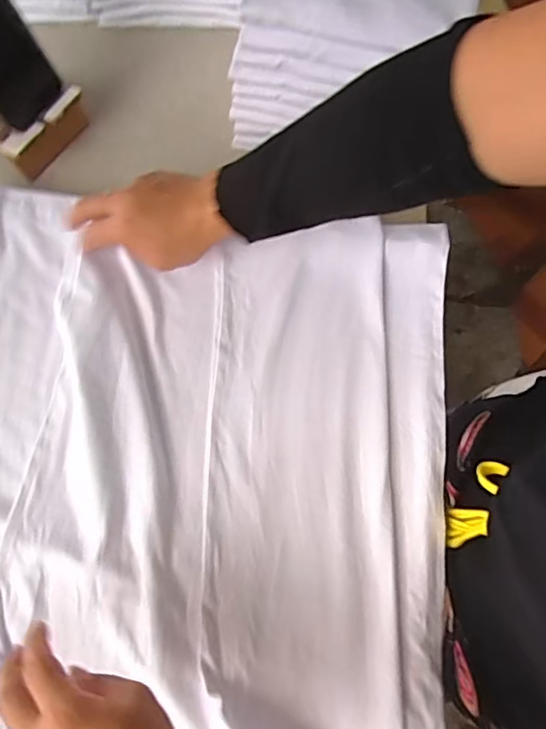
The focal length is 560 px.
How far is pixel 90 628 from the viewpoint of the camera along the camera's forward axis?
0.469 meters

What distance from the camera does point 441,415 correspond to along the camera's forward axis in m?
0.527

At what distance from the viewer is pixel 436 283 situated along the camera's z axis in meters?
0.566

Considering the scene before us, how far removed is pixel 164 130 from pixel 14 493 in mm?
429

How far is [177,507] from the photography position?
1.636 feet

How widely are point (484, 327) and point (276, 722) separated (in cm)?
115.3

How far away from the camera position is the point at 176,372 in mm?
536

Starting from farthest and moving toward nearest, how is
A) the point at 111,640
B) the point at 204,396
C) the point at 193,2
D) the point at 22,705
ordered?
the point at 193,2, the point at 204,396, the point at 111,640, the point at 22,705

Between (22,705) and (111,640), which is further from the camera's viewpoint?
(111,640)

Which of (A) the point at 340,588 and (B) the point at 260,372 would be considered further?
(B) the point at 260,372

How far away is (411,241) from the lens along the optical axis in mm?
568

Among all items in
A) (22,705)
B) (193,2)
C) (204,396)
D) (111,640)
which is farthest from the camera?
(193,2)

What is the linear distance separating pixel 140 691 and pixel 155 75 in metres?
0.624

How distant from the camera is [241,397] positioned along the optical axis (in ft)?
1.756

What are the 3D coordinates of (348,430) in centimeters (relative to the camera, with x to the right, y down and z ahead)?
(7.0, 6.2, 52.9)

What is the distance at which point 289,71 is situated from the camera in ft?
1.660

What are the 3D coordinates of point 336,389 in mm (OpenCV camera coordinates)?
(60, 24, 544)

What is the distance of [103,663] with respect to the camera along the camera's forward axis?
0.463m

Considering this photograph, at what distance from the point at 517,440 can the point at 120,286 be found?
0.382 m

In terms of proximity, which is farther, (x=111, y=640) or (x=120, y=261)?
(x=120, y=261)

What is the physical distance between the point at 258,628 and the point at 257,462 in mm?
139

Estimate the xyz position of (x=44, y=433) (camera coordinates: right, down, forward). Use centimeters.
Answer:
(-21.4, 6.5, 51.3)

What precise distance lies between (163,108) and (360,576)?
1.772ft
